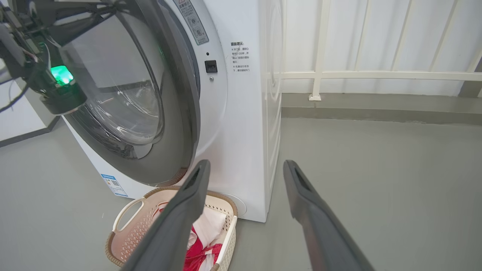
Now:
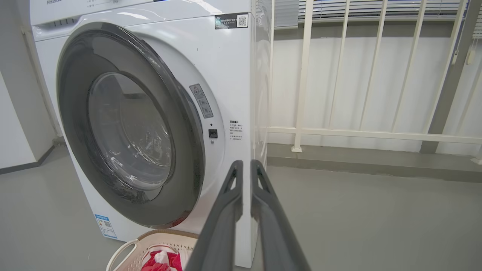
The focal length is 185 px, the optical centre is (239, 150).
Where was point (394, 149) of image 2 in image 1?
[430, 93]
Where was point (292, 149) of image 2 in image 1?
[310, 97]
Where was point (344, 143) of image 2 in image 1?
[370, 88]
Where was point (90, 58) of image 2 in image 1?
out of view
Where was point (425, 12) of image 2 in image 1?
out of view
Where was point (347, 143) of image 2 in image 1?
[374, 88]
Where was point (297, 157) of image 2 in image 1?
[316, 106]
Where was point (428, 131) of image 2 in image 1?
[475, 70]
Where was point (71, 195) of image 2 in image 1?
[82, 157]
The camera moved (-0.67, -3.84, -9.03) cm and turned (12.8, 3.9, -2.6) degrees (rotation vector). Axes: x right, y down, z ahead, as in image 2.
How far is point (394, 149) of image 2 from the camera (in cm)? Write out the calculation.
Same point in image 1: (430, 93)
Lens distortion: too large to triangulate
Depth ≈ 132.0 cm
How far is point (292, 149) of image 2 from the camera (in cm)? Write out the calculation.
Same point in image 1: (310, 97)
Lens distortion: small
Without the rotation = (310, 97) rotated by (-12.8, -3.9, 2.6) degrees = (295, 143)
Parallax in y = 143 - 149 = -6 px, too small to triangulate
Depth ≈ 134.6 cm
